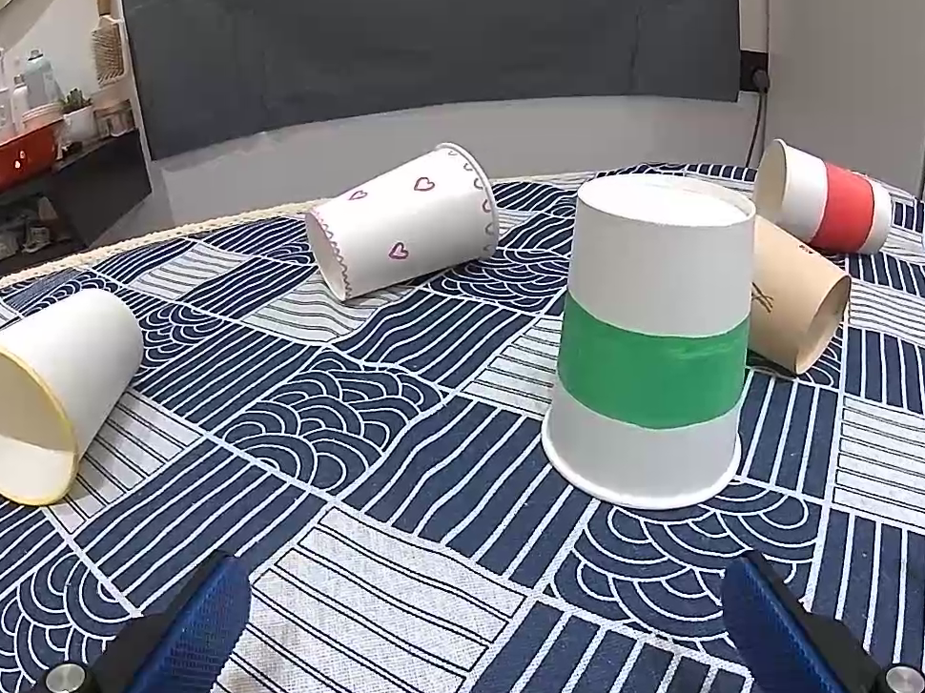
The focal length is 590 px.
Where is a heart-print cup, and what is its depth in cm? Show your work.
Position in the image: (404, 219)
Edges: (386, 171), (420, 277)
Size in the image = sqrt((420 - 386)**2 + (277 - 171)**2) = 111 px
Real size ~ 6.0 cm
Depth = focal length * real size / size in the image = 590 * 6.0 / 111 = 31.9 cm
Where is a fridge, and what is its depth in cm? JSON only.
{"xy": [924, 48], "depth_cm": 56.2}
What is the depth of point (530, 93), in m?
0.966
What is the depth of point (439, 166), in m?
0.301
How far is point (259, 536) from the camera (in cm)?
17.7
